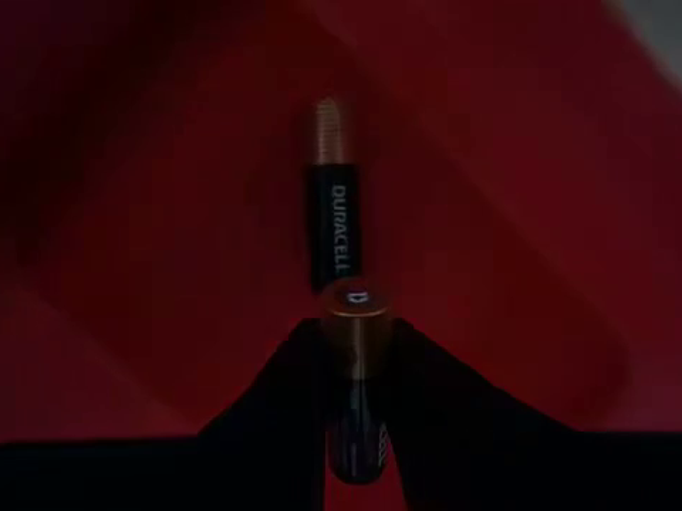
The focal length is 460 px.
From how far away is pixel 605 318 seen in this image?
0.138 metres

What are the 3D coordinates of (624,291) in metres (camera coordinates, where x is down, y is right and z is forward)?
(0.011, 0.082, 0.137)

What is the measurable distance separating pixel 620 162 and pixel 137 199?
0.133 meters

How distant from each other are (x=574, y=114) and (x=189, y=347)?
124 millimetres

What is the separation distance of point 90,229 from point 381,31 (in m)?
0.092

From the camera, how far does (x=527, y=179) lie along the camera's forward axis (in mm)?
130

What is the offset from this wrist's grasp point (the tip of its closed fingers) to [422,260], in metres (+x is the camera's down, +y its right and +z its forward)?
(-0.019, 0.019, 0.020)

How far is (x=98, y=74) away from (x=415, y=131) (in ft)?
0.271

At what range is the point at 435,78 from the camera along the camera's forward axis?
0.123 m

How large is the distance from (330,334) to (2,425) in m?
0.103

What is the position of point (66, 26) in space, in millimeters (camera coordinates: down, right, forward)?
(-57, -68, 110)

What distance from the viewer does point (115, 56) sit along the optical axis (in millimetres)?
111

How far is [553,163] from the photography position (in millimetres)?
130

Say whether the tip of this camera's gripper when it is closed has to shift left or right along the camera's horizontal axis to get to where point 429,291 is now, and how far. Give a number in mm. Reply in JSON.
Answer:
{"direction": "right", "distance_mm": 21}

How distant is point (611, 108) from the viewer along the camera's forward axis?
13.0 cm

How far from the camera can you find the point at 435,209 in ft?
0.422

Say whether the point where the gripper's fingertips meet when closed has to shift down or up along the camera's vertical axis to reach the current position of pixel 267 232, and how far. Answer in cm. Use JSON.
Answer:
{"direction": "up", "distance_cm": 2.6}

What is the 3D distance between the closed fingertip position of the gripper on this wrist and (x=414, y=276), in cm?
3.0

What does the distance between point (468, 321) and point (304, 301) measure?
0.155ft

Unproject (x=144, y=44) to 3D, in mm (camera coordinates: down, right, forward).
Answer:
(-53, -49, 112)

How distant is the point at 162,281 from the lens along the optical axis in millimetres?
123

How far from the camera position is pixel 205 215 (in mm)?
122
